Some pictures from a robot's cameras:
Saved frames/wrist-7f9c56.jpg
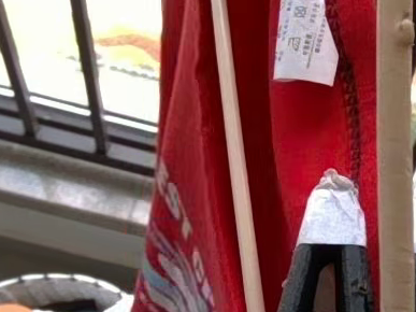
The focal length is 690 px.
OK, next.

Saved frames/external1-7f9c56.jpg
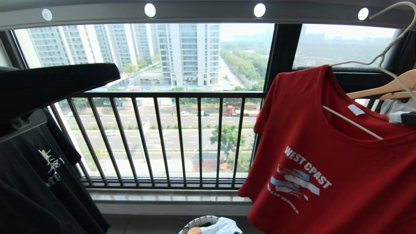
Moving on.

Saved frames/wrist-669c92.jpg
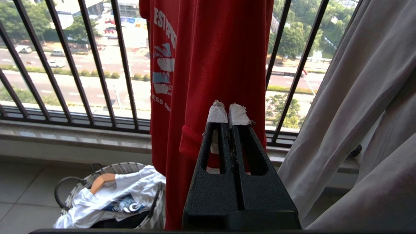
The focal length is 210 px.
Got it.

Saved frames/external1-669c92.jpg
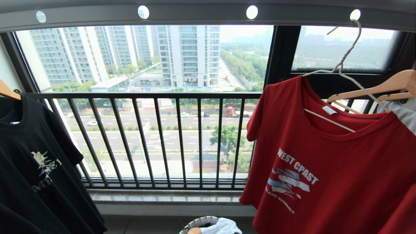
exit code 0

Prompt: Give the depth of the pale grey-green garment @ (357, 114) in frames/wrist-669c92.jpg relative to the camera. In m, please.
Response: 0.43 m

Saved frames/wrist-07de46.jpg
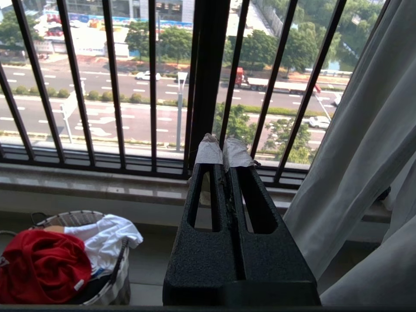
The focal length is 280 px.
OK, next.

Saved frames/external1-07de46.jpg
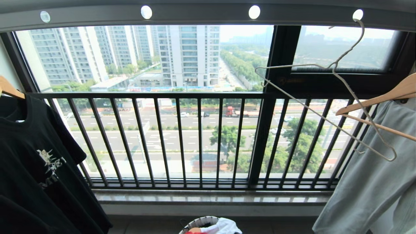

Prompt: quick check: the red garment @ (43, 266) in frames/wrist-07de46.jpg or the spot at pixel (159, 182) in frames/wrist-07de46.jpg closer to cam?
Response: the red garment @ (43, 266) in frames/wrist-07de46.jpg

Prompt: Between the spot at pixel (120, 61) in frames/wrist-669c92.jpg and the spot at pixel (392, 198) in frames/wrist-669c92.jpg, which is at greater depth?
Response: the spot at pixel (120, 61) in frames/wrist-669c92.jpg

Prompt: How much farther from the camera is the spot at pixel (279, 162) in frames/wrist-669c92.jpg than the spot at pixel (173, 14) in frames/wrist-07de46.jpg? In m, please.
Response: 0.28 m

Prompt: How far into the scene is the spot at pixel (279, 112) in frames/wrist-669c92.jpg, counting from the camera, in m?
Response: 1.11 m

